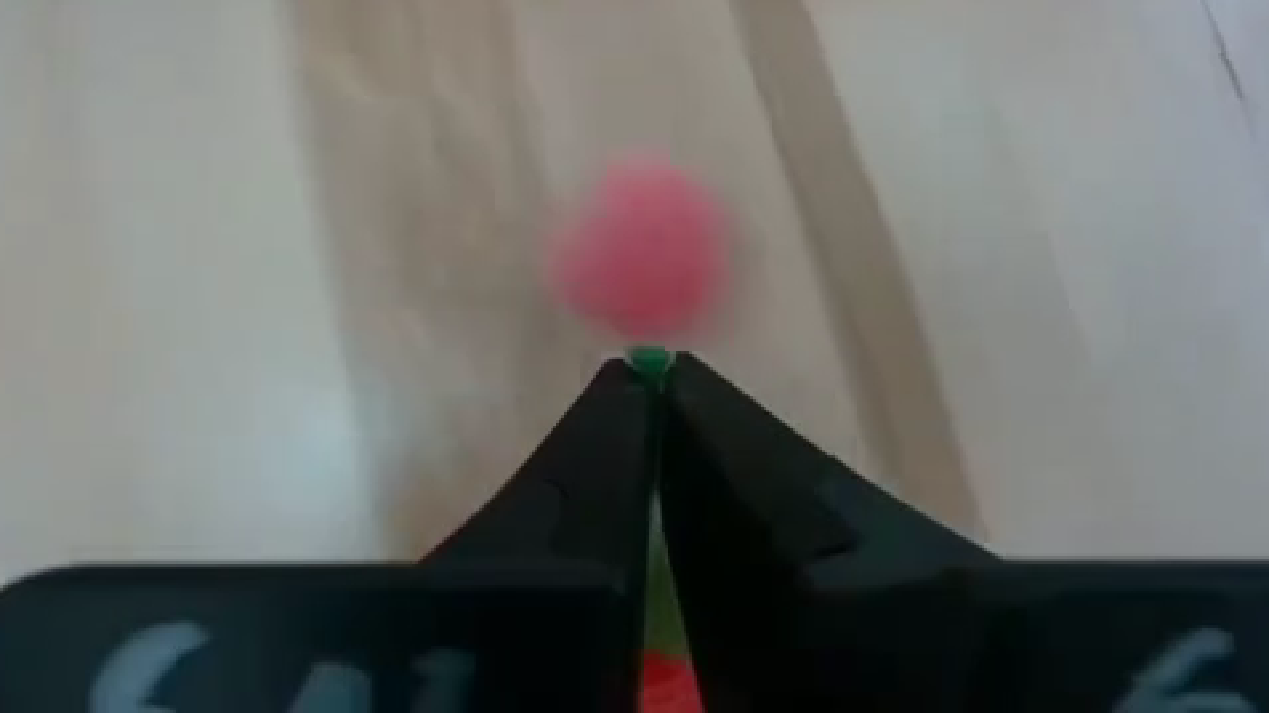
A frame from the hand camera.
width of the pink ball @ (639,251): 0.030 m
